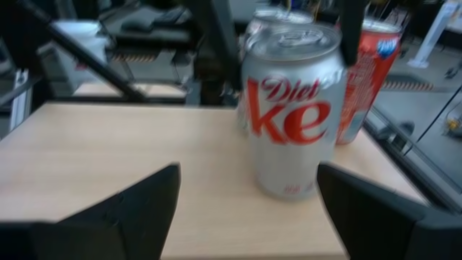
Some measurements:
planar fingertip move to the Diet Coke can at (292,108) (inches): 1 to the right; 1 up
